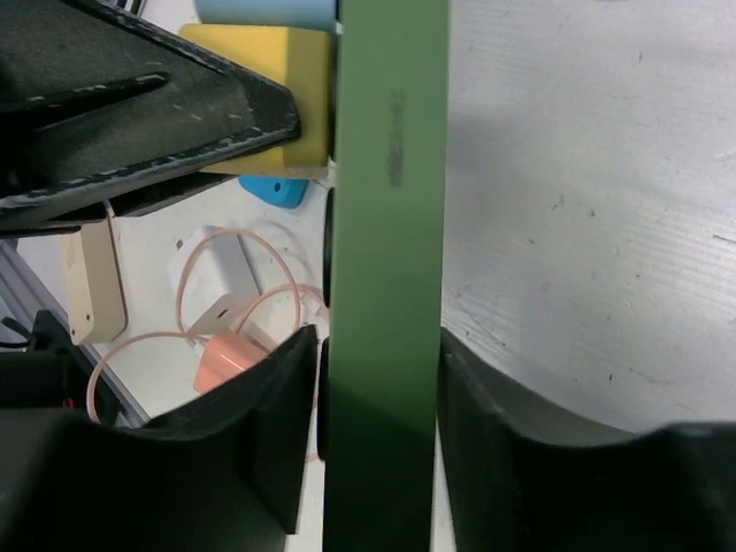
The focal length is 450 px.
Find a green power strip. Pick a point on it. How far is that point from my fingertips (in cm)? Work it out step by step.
Where the fingertips would meet: at (372, 337), depth ≈ 14.9 cm
Green power strip: at (392, 92), depth ≈ 11.5 cm
Ahead = object depth − fingertip depth = 11.5 − 14.9 = -3.4 cm
Right of the fingertips ≈ 0.5 cm
Down from the fingertips ≈ -6.6 cm
Straight-line distance = √(ahead² + right² + down²) = √((-3.4)² + 0.5² + (-6.6)²) = 7.4 cm
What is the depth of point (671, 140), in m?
0.175
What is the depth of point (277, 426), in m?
0.094
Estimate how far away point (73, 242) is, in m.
0.419
